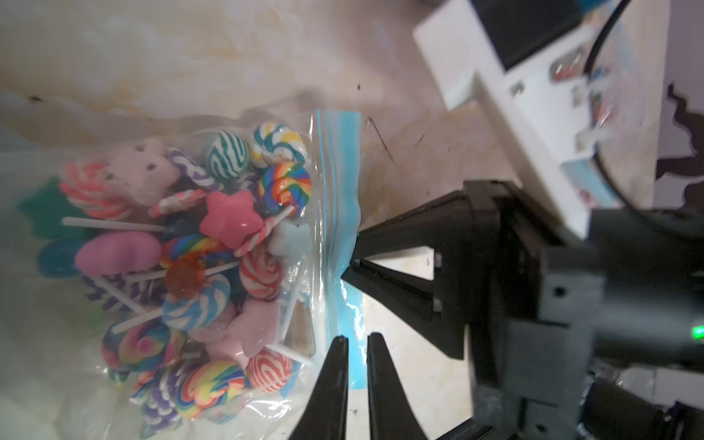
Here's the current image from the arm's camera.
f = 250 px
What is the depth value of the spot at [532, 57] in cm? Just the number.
8.2

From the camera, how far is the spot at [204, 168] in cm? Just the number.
11.2

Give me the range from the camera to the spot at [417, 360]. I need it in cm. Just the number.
18.8

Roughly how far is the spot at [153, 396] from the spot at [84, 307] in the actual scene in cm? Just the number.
4.6

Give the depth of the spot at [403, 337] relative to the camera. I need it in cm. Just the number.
18.0

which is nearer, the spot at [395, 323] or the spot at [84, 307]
spot at [84, 307]

